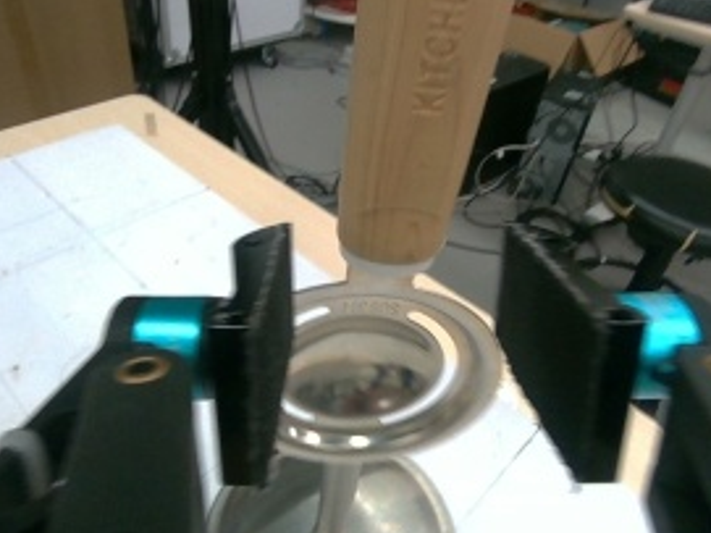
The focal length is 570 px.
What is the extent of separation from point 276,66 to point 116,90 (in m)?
0.800

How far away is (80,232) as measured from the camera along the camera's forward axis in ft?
1.745

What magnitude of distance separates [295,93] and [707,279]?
64.20 inches

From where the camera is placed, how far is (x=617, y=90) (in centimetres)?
244.9

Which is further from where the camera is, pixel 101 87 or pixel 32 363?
pixel 101 87

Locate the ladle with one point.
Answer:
(426, 93)

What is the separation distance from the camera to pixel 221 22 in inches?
55.43

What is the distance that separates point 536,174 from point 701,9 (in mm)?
588

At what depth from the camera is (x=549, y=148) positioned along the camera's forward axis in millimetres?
1679

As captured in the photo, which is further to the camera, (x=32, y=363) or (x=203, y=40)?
(x=203, y=40)

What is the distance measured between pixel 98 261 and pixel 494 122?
1443mm

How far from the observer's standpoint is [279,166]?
6.250 feet

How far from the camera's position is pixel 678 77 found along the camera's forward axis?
2.331 m

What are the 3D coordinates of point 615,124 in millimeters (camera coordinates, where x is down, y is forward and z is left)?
(-542, 2184, -990)

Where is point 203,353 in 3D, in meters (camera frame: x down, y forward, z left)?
(0.011, 0.075, 0.020)

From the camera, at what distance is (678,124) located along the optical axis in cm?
165.5

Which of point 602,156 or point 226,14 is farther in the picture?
point 602,156

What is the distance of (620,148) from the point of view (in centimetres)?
200.6
